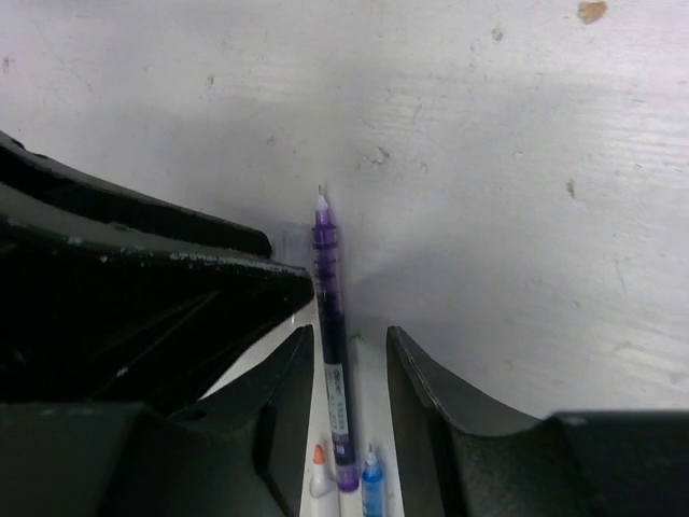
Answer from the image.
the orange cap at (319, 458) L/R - left
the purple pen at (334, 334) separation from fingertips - 0.4 inches
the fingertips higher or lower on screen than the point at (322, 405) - higher
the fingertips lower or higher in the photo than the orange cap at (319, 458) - higher
